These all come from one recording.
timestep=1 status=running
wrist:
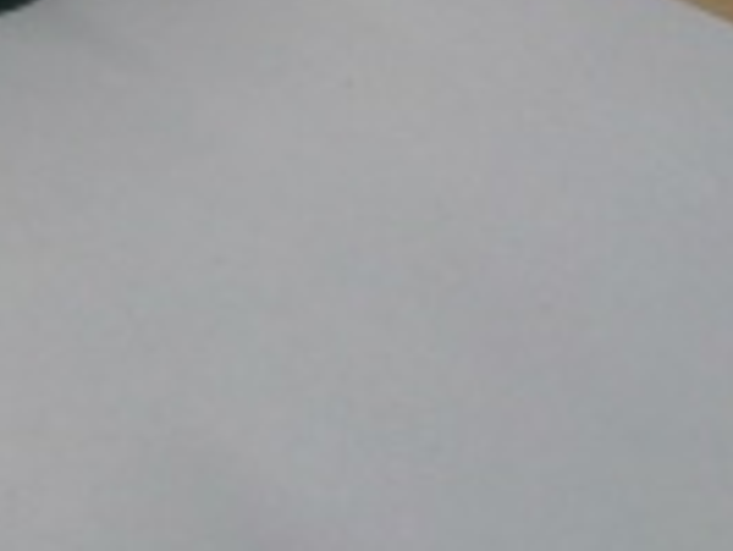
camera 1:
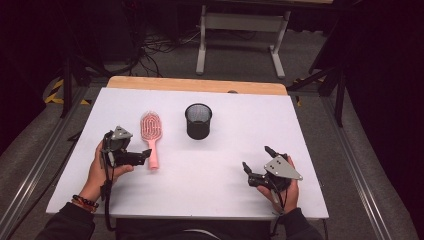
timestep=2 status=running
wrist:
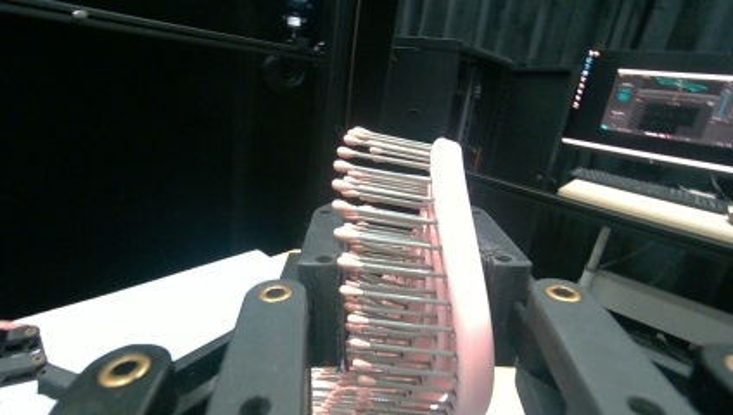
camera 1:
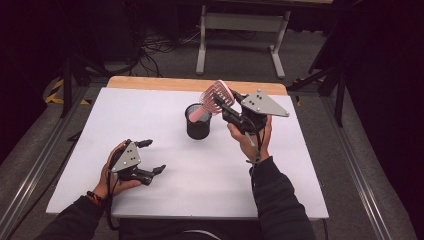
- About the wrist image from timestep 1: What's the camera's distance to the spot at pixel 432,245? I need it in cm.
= 26.1
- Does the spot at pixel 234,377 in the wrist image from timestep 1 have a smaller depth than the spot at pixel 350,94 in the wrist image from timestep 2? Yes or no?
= Yes
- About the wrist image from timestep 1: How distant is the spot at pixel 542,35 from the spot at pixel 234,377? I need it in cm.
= 19.2
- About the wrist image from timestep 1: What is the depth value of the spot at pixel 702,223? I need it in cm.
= 30.6
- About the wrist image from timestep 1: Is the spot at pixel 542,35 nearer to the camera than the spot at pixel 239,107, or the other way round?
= spot at pixel 239,107
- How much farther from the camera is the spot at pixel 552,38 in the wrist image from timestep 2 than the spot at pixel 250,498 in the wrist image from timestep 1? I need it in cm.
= 149.9
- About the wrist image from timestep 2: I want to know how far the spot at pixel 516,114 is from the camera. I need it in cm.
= 172.2
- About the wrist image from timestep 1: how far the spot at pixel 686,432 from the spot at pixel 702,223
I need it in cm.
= 8.0
